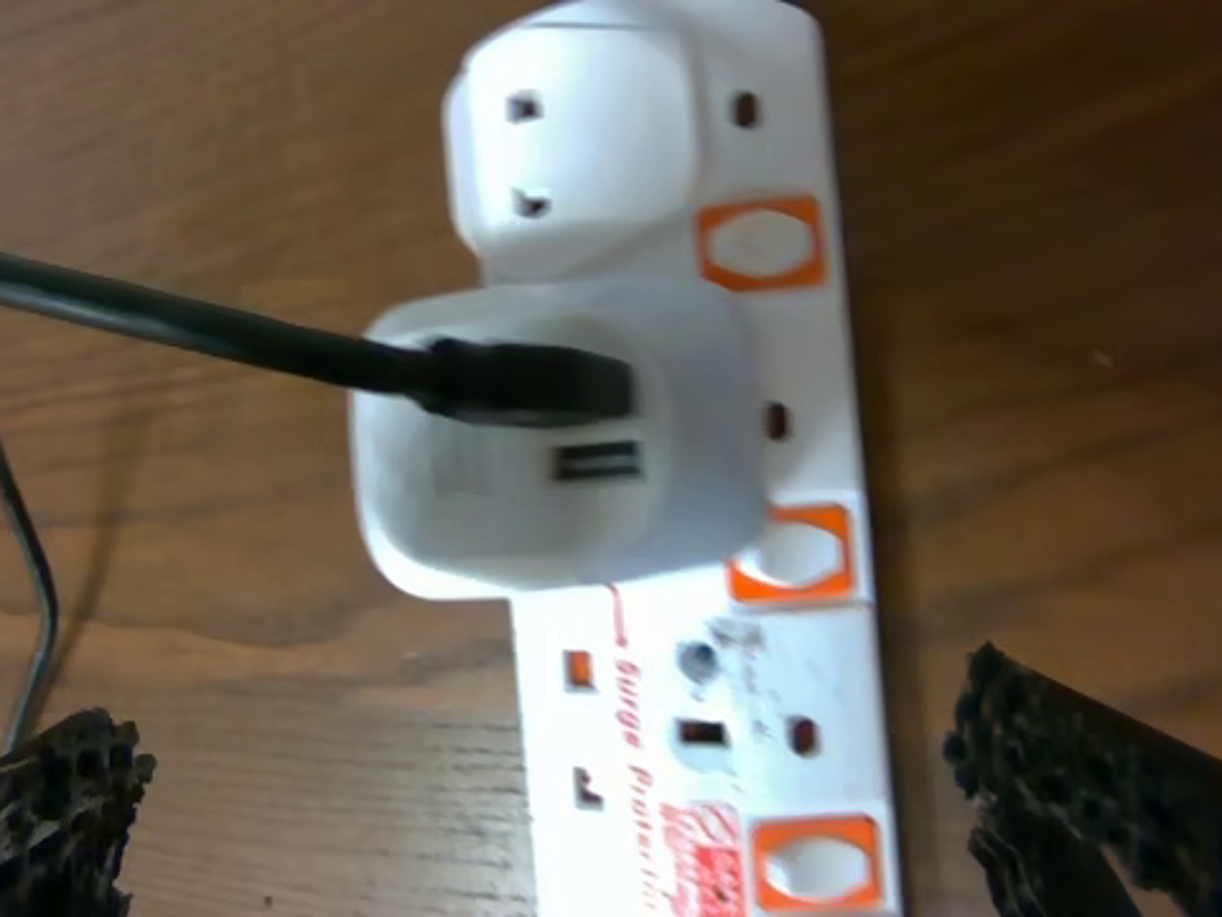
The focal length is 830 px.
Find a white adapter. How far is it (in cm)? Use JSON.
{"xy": [507, 510], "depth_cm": 12.4}
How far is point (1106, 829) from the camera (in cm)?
7.0
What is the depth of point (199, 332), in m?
0.08
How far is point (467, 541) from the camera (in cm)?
12.7
